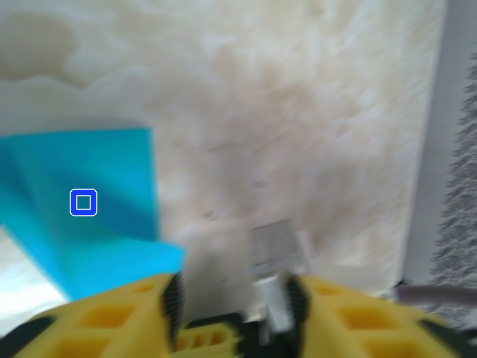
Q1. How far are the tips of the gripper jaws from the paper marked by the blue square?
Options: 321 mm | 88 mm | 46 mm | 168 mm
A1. 88 mm

